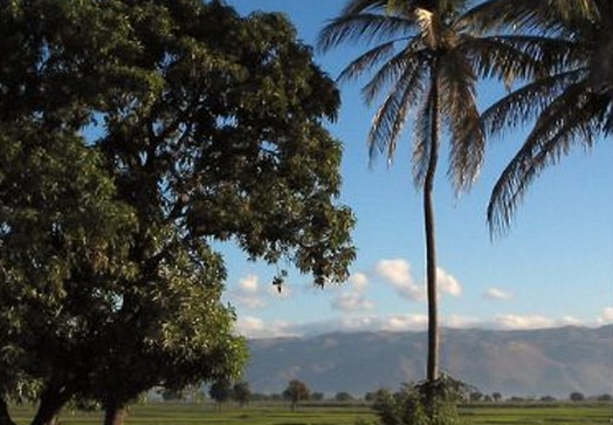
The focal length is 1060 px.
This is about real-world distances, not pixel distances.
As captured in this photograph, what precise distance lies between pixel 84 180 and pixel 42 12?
3.48m

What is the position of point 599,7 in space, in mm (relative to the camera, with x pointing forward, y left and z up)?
(19561, -5411, 3782)

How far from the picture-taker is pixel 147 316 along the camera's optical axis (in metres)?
19.7

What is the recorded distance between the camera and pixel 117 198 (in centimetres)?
2006

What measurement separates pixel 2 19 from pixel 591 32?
10864 mm

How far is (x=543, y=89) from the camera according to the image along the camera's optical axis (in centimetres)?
2008

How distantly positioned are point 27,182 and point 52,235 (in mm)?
1232

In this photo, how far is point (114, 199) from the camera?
19.6 meters

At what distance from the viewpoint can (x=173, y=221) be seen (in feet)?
70.3

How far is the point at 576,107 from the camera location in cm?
2033

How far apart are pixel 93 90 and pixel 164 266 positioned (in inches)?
158

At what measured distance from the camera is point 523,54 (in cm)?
2069

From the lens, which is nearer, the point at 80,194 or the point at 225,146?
the point at 80,194

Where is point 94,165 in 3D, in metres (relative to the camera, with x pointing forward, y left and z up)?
(18.67, 3.76, 0.83)

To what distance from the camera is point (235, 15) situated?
2151 cm

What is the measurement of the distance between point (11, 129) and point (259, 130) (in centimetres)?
517

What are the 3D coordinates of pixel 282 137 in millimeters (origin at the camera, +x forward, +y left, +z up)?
(21644, 494, 1534)

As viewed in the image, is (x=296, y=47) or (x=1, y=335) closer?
(x=1, y=335)

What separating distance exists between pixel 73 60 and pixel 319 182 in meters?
5.78

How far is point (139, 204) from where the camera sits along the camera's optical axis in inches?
815
